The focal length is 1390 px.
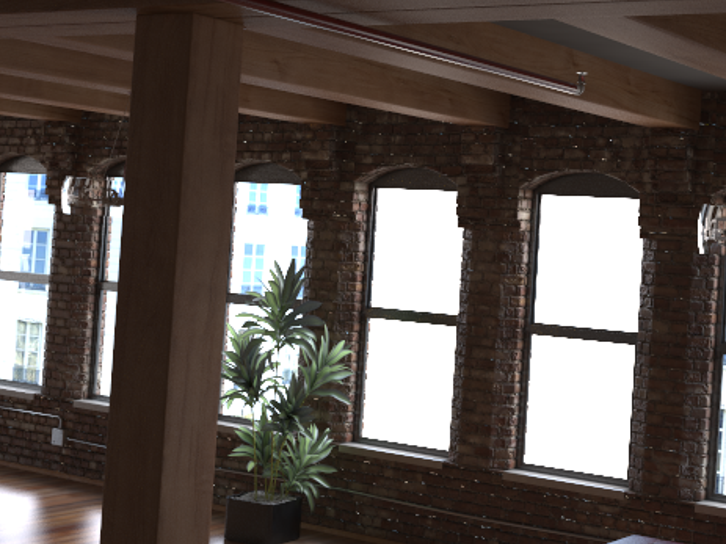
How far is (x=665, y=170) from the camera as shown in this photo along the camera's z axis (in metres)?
8.95

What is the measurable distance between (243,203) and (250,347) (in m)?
1.88

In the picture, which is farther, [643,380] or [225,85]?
[643,380]

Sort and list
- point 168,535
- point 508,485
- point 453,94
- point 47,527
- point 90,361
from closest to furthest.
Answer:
1. point 168,535
2. point 453,94
3. point 508,485
4. point 47,527
5. point 90,361

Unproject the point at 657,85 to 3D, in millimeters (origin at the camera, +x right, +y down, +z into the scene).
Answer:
(1815, -1150, 8410)

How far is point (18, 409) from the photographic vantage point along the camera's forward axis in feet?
42.3

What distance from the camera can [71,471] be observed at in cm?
1250

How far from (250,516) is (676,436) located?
319 centimetres

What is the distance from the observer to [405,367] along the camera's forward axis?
1060 centimetres

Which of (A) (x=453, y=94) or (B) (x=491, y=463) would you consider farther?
(B) (x=491, y=463)

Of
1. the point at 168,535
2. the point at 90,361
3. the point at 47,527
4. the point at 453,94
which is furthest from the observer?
the point at 90,361

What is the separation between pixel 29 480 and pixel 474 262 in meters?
4.71

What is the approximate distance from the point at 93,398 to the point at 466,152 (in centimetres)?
458

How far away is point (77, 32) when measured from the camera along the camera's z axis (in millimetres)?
5989

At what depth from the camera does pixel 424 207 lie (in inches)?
416

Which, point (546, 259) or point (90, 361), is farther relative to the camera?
point (90, 361)

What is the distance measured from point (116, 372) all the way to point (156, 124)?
94 cm

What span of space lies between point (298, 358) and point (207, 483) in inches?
224

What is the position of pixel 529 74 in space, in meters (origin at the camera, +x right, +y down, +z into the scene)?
(0.72, -0.86, 5.96)

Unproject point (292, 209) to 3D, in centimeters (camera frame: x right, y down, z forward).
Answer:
(-57, -51, 1133)

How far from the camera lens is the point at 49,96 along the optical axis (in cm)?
1029

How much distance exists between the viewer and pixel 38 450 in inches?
503

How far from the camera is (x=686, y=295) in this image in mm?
9056
